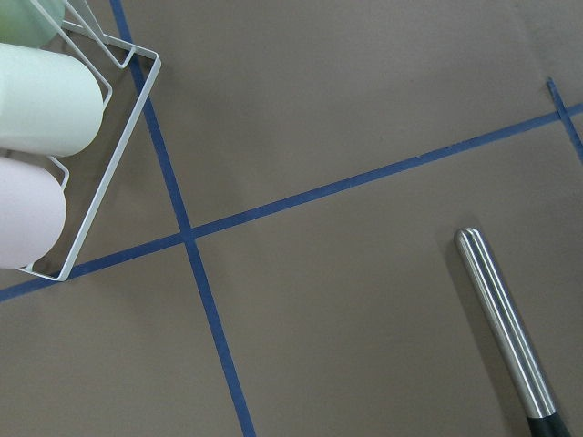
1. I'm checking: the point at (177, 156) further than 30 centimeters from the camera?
Yes
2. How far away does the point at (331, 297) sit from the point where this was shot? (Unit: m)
0.386 meters
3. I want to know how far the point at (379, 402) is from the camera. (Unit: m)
0.373 meters
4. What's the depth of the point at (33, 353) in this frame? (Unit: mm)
356 millimeters
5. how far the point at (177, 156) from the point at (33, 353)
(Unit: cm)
20.9 centimeters
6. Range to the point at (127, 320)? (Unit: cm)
36.7 centimeters
